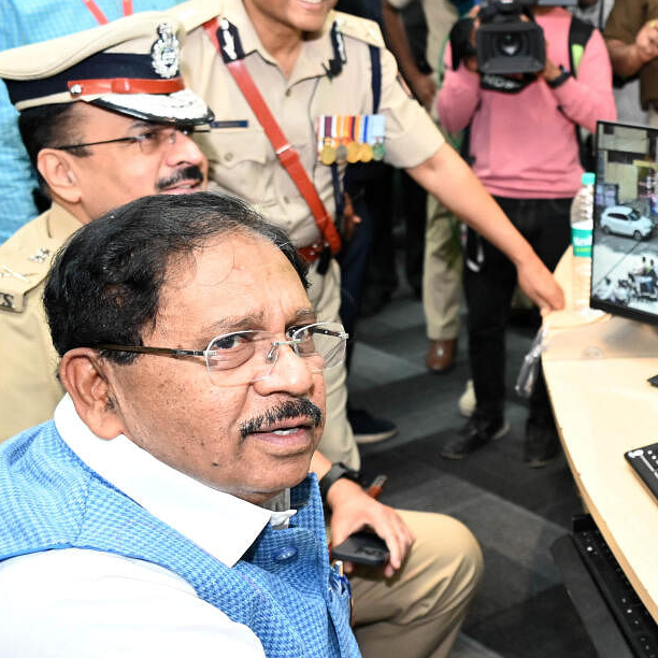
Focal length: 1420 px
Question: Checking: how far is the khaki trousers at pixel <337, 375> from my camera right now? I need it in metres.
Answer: 2.49 m, roughly.

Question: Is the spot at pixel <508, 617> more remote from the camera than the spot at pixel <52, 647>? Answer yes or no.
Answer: yes

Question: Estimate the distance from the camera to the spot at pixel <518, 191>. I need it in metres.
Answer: It's roughly 3.12 m from the lens.

